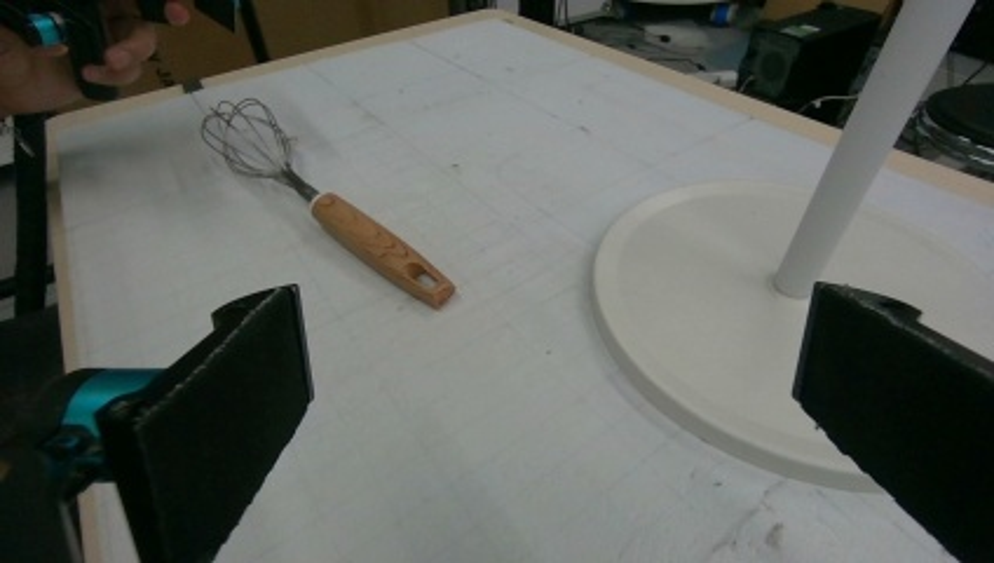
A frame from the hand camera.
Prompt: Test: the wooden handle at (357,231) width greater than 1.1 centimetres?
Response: yes

